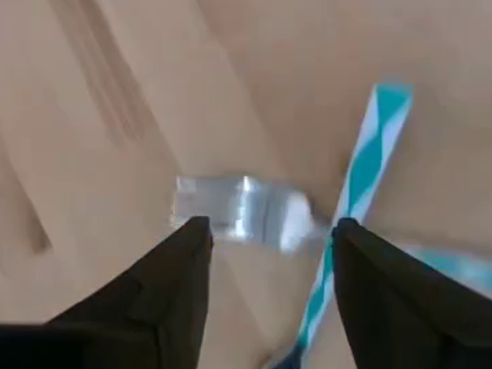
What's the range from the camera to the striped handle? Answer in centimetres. 16.9 cm
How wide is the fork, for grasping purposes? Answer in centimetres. 3.0 cm
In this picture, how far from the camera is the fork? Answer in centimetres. 19.8 cm
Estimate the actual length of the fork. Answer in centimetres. 7.0 cm
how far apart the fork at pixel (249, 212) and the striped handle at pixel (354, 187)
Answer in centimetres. 5.1 cm
